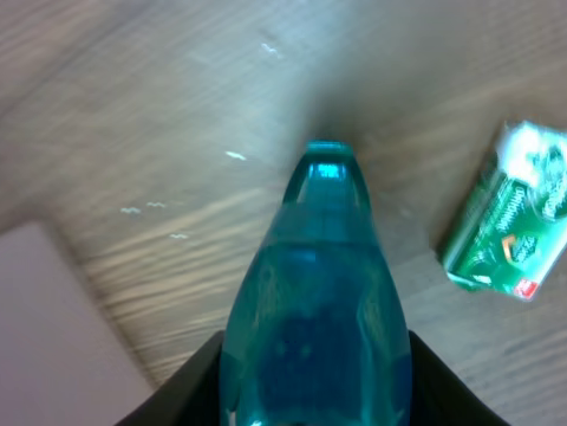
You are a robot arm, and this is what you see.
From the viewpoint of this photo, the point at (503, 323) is 24.1 centimeters away.
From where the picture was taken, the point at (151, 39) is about 21.1 centimeters away.
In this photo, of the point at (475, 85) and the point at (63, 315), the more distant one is the point at (63, 315).
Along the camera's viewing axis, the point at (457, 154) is 21.1 centimeters out.
